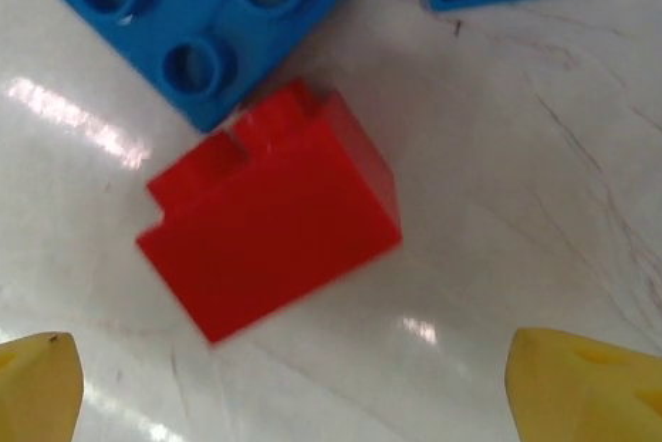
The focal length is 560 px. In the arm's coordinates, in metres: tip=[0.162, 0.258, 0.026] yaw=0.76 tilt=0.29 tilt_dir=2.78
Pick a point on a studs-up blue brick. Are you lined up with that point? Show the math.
Studs-up blue brick: at (202, 49)
Going straight down, the gripper lands at: (302, 310)
Gap right in the picture ~ -0.011 m
Gap up in the picture ~ 0.052 m
Picture right, in the arm's axes = (cos(yaw), sin(yaw)) = (cos(0.76), sin(0.76)) = (0.725, 0.689)
Picture up, in the arm's axes = (-sin(yaw), cos(yaw)) = (-0.689, 0.725)
Move = gap right * picture right + gap up * picture up = -0.011 * (0.725, 0.689) + 0.052 * (-0.689, 0.725) = (-0.044, 0.030) m
Goal = tip + move = (0.162, 0.258) + (-0.044, 0.030) = (0.118, 0.288) m
Length of the move = sqrt((-0.044)**2 + 0.030**2) = 0.053 m
Lined up (within 0.02 m)? 0.053 >= 0.02, so no
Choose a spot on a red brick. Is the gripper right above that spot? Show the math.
Red brick: at (269, 235)
Going straight down, the gripper lands at: (302, 310)
Gap right in the picture ~ -0.001 m
Gap up in the picture ~ 0.028 m
Picture right, in the arm's axes = (cos(yaw), sin(yaw)) = (cos(0.76), sin(0.76)) = (0.725, 0.689)
Picture up, in the arm's axes = (-sin(yaw), cos(yaw)) = (-0.689, 0.725)
Move = gap right * picture right + gap up * picture up = -0.001 * (0.725, 0.689) + 0.028 * (-0.689, 0.725) = (-0.020, 0.020) m
Goal = tip + move = (0.162, 0.258) + (-0.020, 0.020) = (0.142, 0.278) m
Length of the move = sqrt((-0.020)**2 + 0.020**2) = 0.028 m
Lined up (within 0.02 m)? 0.028 >= 0.02, so no
